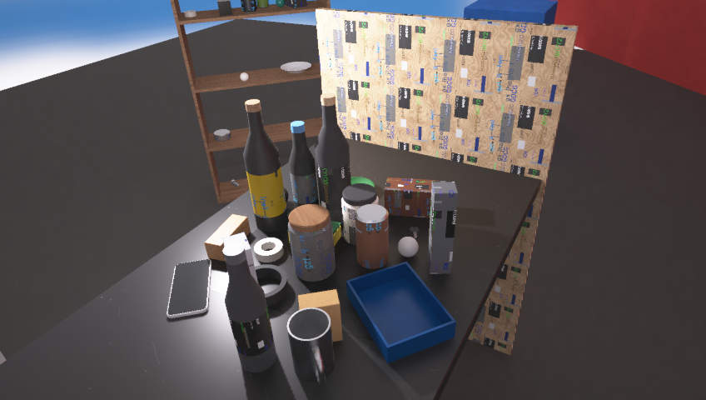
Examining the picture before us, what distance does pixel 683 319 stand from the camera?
1.692 meters

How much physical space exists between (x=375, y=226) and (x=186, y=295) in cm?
38.8

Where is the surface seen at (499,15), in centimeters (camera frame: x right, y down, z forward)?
(83.4, -105.3, 267.9)

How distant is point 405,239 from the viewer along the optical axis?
3.190 ft

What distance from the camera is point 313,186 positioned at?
1094mm

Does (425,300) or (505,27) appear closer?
(425,300)

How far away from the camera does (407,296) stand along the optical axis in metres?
0.888

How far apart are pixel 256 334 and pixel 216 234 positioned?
0.356 meters

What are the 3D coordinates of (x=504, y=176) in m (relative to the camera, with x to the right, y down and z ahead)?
(0.406, -0.063, 1.254)

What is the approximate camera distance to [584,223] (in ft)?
7.224

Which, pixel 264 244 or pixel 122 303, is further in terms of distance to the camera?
pixel 264 244

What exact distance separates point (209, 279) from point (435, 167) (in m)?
0.684

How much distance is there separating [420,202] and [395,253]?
15.5 centimetres

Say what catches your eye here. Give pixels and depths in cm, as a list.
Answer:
- mug (312, 348): 69.7 cm
- can (372, 236): 91.0 cm
- jar (311, 242): 87.8 cm
- bottle (248, 312): 69.2 cm

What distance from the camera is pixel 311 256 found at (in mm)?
895

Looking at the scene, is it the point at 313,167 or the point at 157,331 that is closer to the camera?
the point at 157,331

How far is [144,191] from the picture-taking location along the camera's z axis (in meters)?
2.640

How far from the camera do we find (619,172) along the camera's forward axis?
101.51 inches
